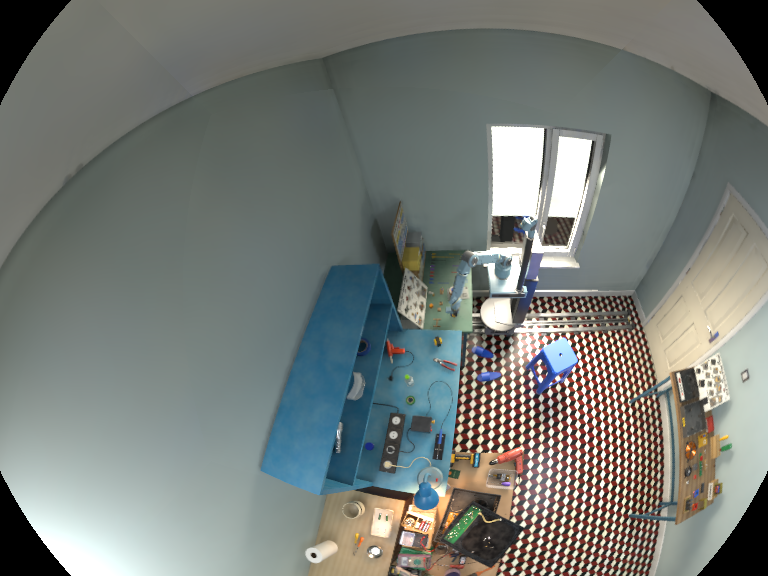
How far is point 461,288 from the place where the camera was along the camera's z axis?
5.712 feet

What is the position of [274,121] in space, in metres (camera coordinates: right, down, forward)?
(-0.510, -0.775, 0.943)

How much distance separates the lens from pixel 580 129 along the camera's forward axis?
1.270m

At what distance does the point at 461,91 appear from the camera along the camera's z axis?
1.296 m

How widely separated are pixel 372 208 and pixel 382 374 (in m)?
1.416

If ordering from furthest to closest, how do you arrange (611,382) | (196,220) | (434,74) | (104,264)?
1. (611,382)
2. (434,74)
3. (196,220)
4. (104,264)

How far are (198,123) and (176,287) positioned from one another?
0.553 m

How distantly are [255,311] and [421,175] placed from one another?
1605mm

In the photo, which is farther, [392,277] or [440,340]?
[392,277]

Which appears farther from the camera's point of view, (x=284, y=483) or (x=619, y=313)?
(x=619, y=313)

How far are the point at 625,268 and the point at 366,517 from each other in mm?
3443

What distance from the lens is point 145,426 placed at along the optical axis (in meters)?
0.420

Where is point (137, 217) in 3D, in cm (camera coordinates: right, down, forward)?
(-66.6, -19.0, 44.5)

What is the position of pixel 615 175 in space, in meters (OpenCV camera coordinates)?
(1.912, -0.929, 1.353)

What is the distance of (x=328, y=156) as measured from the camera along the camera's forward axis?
1.449 m

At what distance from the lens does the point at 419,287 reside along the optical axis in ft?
6.972

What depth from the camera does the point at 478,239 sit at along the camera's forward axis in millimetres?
2290

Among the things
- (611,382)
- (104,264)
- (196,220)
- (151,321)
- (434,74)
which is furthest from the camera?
(611,382)

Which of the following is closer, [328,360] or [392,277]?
[328,360]

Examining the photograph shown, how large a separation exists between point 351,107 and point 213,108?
1.186 m

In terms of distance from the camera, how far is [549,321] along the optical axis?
96.42 inches

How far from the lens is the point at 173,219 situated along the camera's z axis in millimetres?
565

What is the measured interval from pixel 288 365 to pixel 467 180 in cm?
180.4
